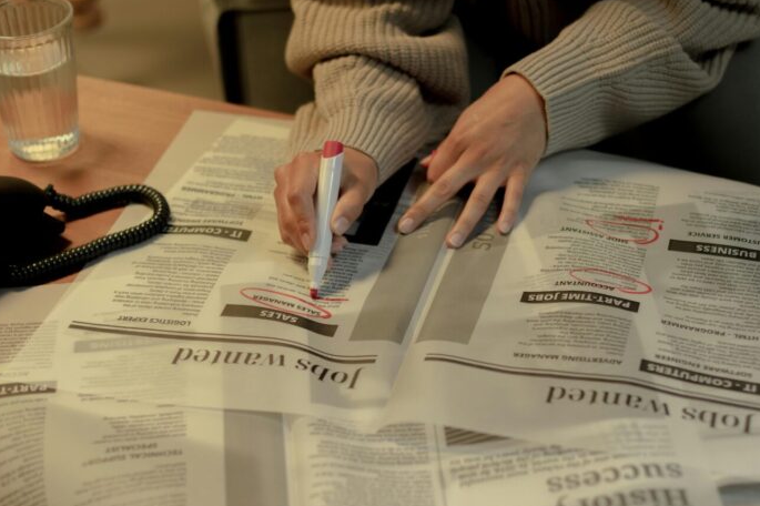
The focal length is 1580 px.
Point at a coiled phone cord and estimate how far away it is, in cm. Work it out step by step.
Location: (100, 243)
Edge pixels: (8, 277), (161, 193)
Size in the image = √((161 - 8)² + (277 - 193)²) = 175 px
Real size ≈ 12.4 cm
Distance = focal length × real size / size in the image = 1580 × 12.4 / 175 = 112.0 cm
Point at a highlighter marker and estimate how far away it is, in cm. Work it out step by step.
Location: (324, 212)
Edge pixels: (314, 297), (333, 141)
Size in the image = √((333 - 314)² + (297 - 141)²) = 157 px
Real size ≈ 11.2 cm
Distance = focal length × real size / size in the image = 1580 × 11.2 / 157 = 112.7 cm
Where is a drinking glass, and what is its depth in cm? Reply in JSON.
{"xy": [32, 71], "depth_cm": 117.8}
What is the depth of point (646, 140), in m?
1.383
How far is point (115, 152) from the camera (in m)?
1.230
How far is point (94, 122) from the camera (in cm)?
126.5
